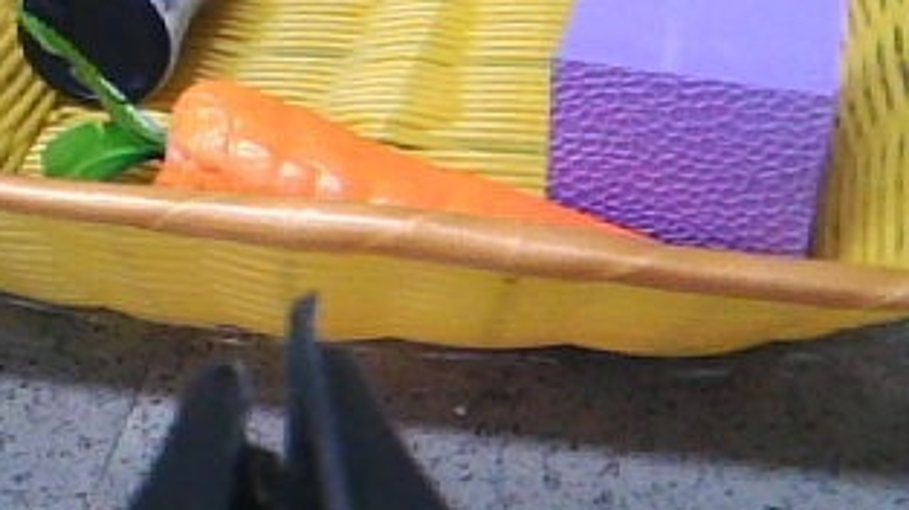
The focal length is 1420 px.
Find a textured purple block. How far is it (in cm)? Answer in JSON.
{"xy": [696, 73], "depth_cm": 31.1}
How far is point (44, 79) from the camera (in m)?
0.42
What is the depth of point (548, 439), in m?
0.32
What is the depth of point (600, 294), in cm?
28.8
